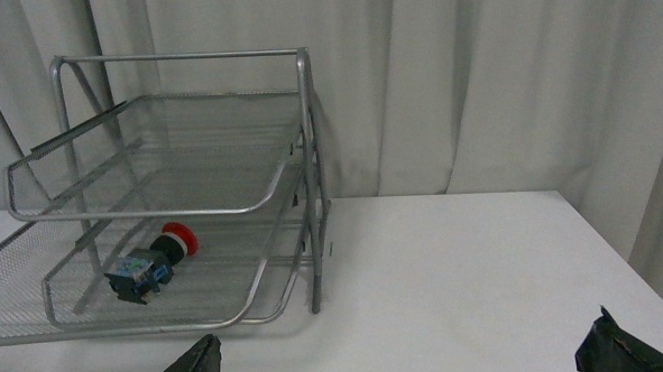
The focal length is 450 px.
**Question:** How far is the rack @ 310,163 from my fingertips? Reply in plain English.
**Answer:** The distance separating the rack @ 310,163 from the fingertips is 40.6 centimeters.

